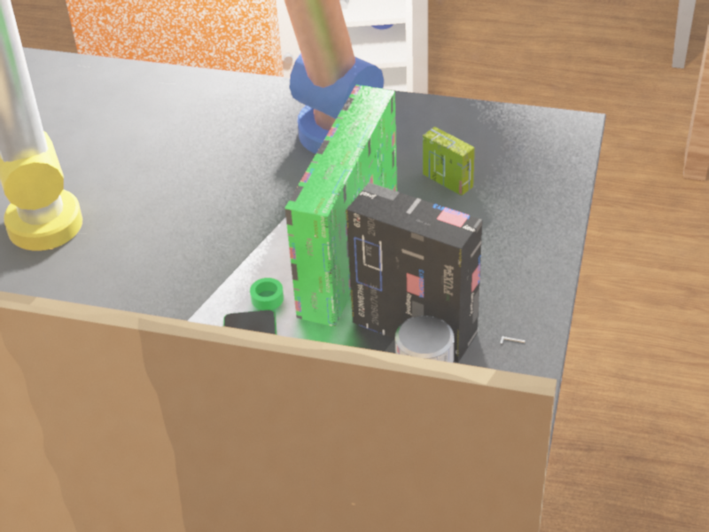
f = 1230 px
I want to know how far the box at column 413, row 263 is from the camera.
Roughly 5.2 feet.
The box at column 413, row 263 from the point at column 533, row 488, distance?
Roughly 1.6 feet.
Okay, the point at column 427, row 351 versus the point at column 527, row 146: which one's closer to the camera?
The point at column 427, row 351.
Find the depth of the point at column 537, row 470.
Roughly 3.8 feet.
